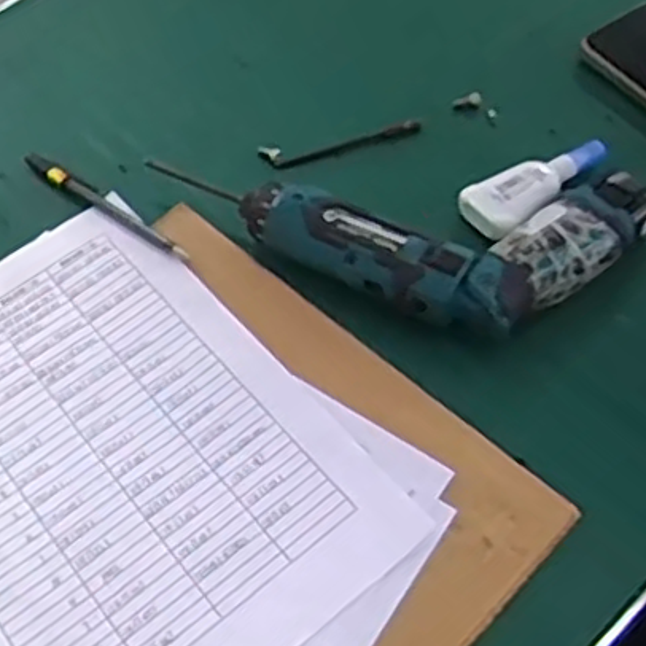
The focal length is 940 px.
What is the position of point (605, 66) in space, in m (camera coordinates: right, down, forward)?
(0.184, -0.167, 0.612)

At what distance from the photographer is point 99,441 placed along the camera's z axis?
1.672 ft

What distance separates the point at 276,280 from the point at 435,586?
20.1 centimetres

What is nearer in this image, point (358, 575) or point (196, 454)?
point (358, 575)

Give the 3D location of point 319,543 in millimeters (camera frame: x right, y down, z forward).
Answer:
(-2, 109, 467)

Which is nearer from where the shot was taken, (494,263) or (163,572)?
(163,572)

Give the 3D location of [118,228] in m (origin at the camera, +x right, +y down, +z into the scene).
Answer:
(-0.128, -0.059, 0.585)

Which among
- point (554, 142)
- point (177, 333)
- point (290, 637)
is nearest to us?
point (290, 637)

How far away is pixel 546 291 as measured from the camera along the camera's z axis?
1.683 ft

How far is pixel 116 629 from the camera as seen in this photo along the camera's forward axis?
17.70 inches

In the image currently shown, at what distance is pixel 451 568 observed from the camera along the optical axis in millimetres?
457

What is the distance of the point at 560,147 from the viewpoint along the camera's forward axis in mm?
600

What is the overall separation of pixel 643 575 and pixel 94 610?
0.266 m

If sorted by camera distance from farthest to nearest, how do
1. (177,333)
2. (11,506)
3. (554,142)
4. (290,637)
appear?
(554,142) > (177,333) > (11,506) > (290,637)

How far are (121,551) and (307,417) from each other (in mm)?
118

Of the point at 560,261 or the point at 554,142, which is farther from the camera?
the point at 554,142

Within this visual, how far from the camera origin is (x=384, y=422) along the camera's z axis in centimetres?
49.9

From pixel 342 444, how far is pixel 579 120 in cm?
27.1

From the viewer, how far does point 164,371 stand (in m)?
0.533

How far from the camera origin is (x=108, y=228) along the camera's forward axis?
58.6 centimetres

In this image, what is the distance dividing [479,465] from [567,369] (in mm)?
75

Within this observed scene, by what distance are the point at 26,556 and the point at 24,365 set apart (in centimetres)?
11.6

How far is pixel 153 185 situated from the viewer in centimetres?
61.8
